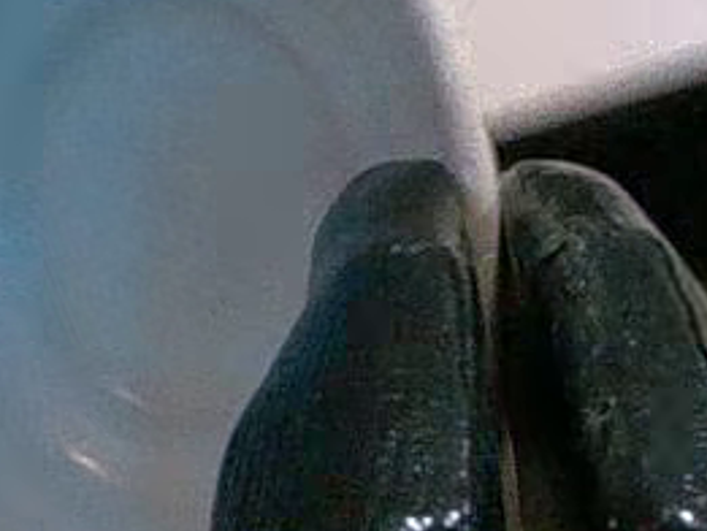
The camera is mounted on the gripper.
pixel (x=285, y=405) z distance from camera (m): 0.07
pixel (x=136, y=204) distance from viewpoint (m): 0.15
pixel (x=207, y=163) camera distance (m): 0.14
front-most of pixel (x=128, y=98), pixel (x=410, y=261): pixel (x=410, y=261)
depth of pixel (x=488, y=407) (m): 0.07
